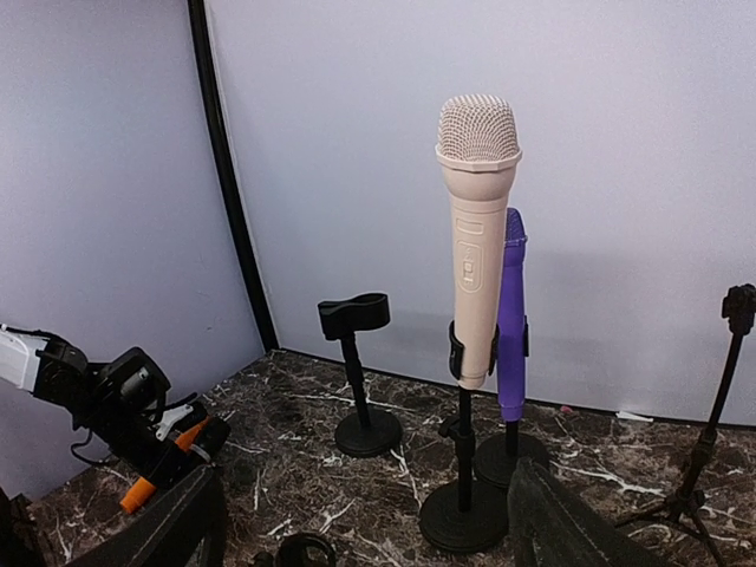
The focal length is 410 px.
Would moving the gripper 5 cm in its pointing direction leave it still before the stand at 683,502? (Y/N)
Y.

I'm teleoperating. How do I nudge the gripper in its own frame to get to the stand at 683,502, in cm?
In the end effector's own frame, reaching the stand at 683,502 takes a move of 34.1 cm to the right, 25.5 cm down and 10.7 cm forward.

